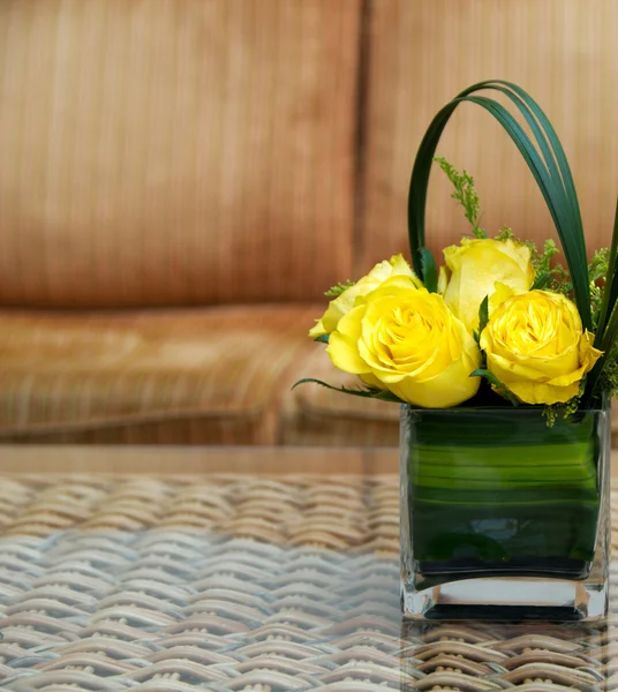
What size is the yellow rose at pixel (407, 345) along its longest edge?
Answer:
72 mm.
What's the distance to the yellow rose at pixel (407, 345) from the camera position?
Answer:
660 mm.
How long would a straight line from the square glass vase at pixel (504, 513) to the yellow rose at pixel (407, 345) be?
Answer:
102 mm.
